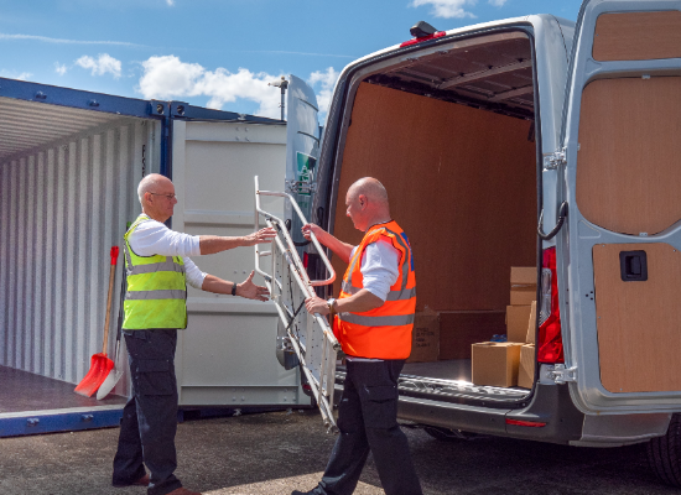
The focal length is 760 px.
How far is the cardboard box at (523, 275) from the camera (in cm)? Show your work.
Opposite edges: (510, 275), (536, 275)
True size ≈ 15.5 cm
Size in pixels = 536 - 510 = 26 px
Depth = focal length × true size / size in pixels = 760 × 15.5 / 26 = 453.1 cm
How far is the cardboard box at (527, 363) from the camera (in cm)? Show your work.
Opposite edges: (528, 344), (525, 388)
True size ≈ 22.2 cm
Size in pixels = √((528 - 525)² + (388 - 344)²) = 44 px
Depth = focal length × true size / size in pixels = 760 × 22.2 / 44 = 383.5 cm
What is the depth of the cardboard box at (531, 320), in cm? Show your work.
Opposite edges: (532, 301), (529, 343)
True size ≈ 21.7 cm
Size in pixels = √((532 - 529)² + (343 - 301)²) = 42 px
Depth = focal length × true size / size in pixels = 760 × 21.7 / 42 = 392.7 cm
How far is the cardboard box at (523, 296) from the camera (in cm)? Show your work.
Opposite edges: (509, 294), (536, 294)
True size ≈ 15.1 cm
Size in pixels = 536 - 509 = 27 px
Depth = focal length × true size / size in pixels = 760 × 15.1 / 27 = 425.0 cm
